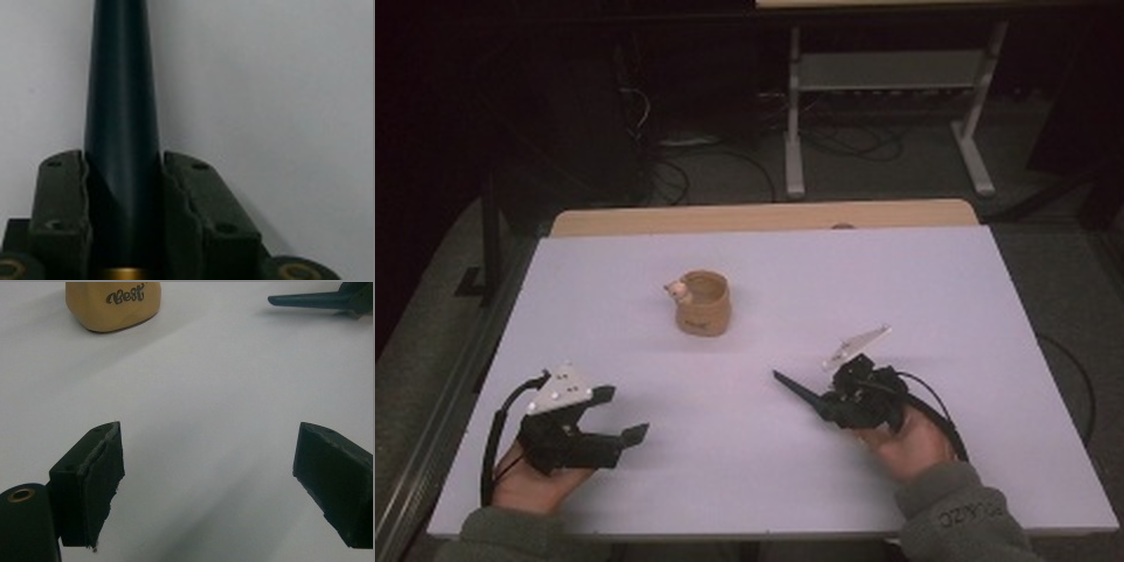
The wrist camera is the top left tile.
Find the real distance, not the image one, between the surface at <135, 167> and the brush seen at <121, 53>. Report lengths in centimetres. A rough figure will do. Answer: 2
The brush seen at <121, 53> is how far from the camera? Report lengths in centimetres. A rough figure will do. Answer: 9
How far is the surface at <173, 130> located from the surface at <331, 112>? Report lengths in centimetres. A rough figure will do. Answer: 4
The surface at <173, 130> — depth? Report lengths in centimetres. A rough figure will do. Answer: 13
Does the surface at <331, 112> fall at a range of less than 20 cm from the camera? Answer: Yes.
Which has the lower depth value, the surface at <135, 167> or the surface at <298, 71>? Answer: surface at <135, 167>
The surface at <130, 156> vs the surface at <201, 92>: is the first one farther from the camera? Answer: No.
